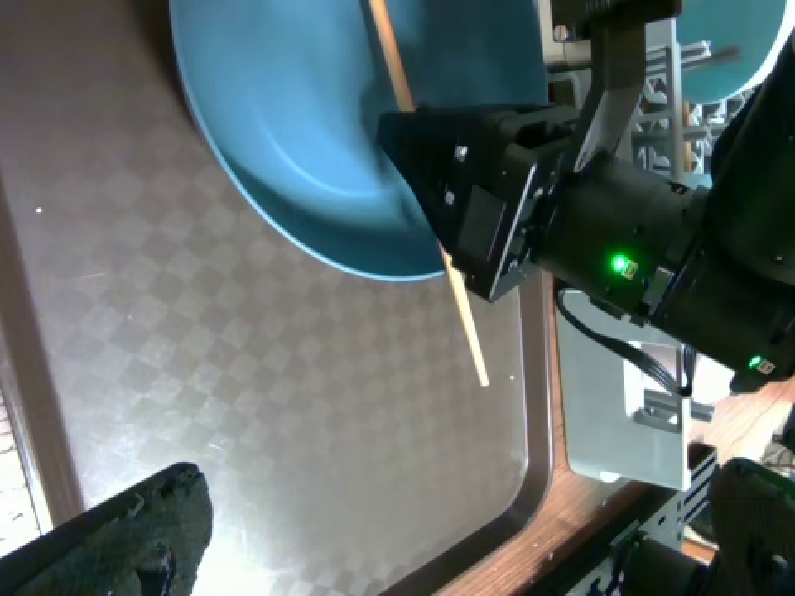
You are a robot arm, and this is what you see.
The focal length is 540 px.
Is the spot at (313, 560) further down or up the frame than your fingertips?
In the frame, the spot at (313, 560) appears further down.

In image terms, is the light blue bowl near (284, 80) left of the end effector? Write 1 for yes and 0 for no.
1

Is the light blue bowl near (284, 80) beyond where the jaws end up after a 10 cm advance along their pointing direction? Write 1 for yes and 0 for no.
1

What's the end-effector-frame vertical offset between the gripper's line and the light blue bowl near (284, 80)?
About 5.3 cm up.

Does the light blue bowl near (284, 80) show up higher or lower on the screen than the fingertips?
In the shot, the light blue bowl near (284, 80) appears higher than the fingertips.

